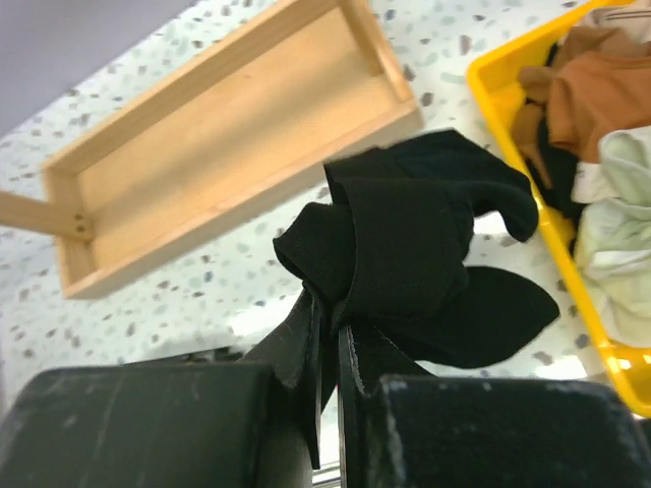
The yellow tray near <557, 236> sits 370 mm from the camera.
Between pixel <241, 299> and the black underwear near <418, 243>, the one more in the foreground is the black underwear near <418, 243>.
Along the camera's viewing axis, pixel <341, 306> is 108 mm out.
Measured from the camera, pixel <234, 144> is 578 mm away.
